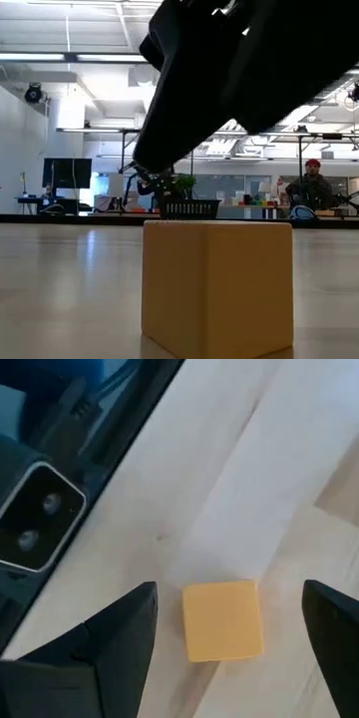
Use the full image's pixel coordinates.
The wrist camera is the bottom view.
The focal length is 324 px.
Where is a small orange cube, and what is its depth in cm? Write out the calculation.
Location: (222, 620)
Opposite edges: (220, 583), (225, 660)
Size in the image = sqrt((225 - 220)^2 + (660 - 583)^2) = 77 px
Actual size ≈ 3.0 cm
Distance from the camera = focal length * actual size / size in the image = 324 * 3.0 / 77 = 12.6 cm
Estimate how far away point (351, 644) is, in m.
0.075
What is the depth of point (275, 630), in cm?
15.5
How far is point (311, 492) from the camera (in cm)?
16.9
